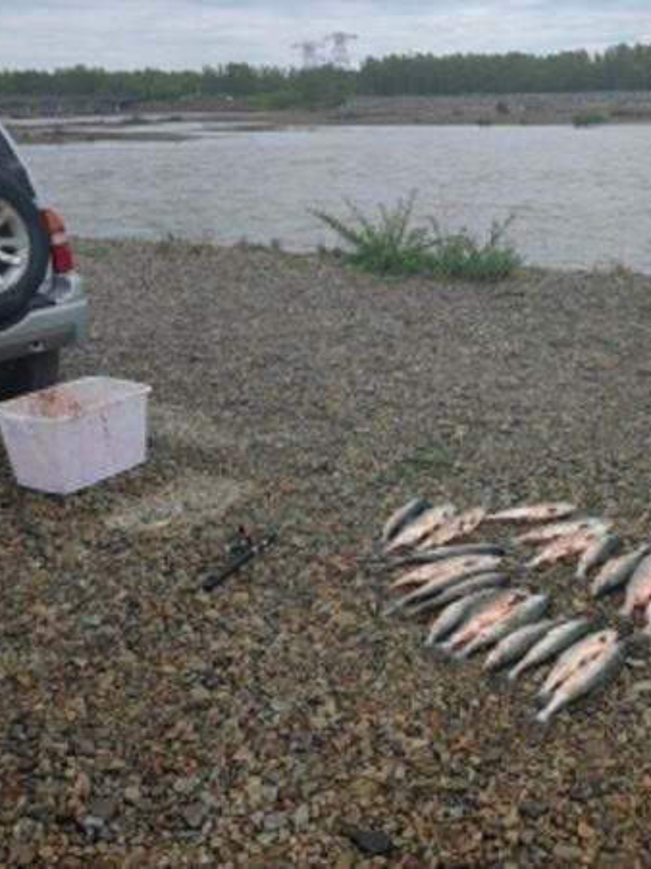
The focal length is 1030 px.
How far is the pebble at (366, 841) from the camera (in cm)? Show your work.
Opposite edges: (345, 836), (394, 846)
Actual size ≈ 16.0 cm
Size in pixels = sqrt((394 - 345)^2 + (846 - 836)^2) = 50 px
Depth = focal length * actual size / size in pixels = 1030 * 16.0 / 50 = 329.6 cm
